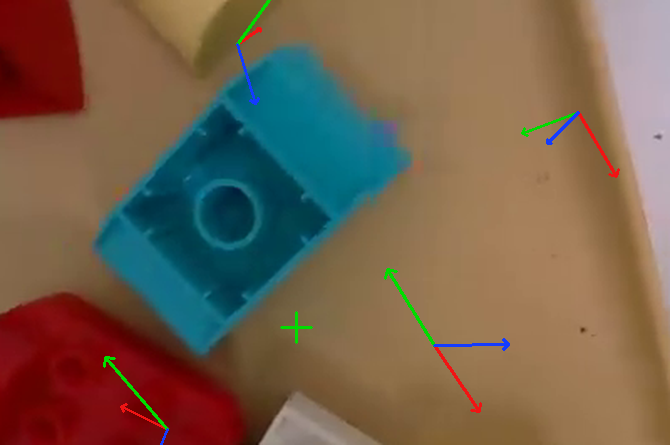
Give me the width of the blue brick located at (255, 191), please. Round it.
0.03 m

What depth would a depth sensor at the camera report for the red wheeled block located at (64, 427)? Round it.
0.14 m

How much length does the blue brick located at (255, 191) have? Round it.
0.06 m

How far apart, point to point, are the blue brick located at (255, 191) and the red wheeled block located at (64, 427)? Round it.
0.07 m

